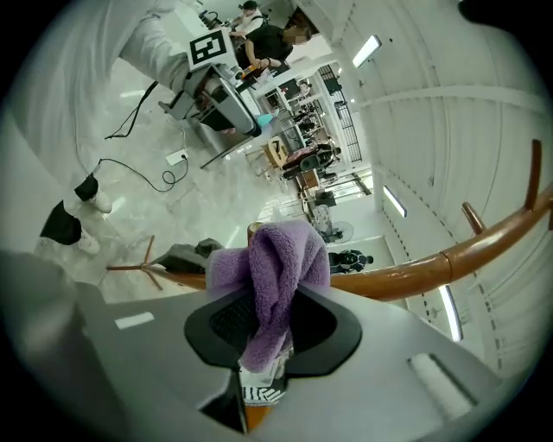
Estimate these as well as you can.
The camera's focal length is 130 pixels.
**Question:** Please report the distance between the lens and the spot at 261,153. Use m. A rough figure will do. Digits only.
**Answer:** 2.5

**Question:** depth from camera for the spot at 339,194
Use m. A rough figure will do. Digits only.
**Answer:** 5.2

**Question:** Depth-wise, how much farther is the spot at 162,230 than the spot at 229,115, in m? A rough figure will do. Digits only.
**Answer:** 0.7

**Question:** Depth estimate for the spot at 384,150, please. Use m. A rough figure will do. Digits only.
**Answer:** 2.7

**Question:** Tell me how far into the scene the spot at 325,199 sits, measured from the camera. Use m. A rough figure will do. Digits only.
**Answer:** 4.9

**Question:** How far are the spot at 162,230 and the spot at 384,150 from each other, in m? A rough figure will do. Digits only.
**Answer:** 4.7

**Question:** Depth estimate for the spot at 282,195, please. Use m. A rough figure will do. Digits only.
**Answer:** 3.0

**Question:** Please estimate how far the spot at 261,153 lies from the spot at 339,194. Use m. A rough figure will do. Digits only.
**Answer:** 4.0

